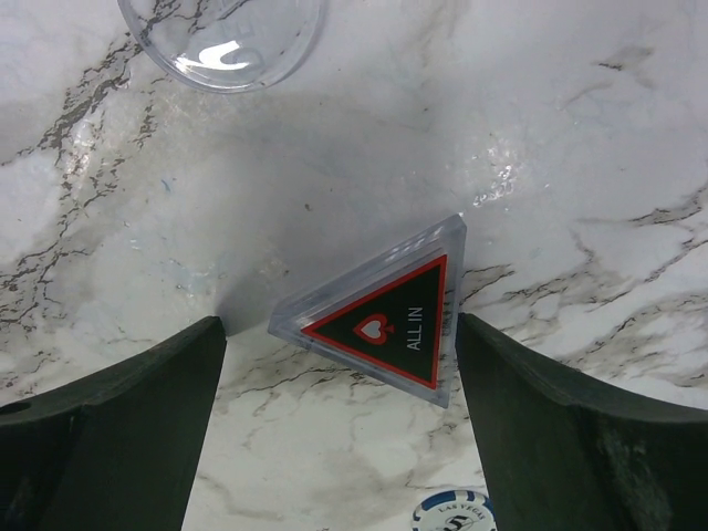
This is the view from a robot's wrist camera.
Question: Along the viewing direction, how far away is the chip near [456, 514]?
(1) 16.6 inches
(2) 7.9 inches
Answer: 2

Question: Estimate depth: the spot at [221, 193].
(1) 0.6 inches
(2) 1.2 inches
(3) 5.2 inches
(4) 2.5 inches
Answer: 3

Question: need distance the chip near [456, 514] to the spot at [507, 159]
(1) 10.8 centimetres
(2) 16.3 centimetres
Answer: 2

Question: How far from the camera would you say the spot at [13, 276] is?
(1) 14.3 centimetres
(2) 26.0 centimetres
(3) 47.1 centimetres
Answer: 1

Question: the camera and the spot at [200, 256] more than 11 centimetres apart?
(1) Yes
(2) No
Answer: 1

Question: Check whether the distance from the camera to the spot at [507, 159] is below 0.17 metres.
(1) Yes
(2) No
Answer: 1

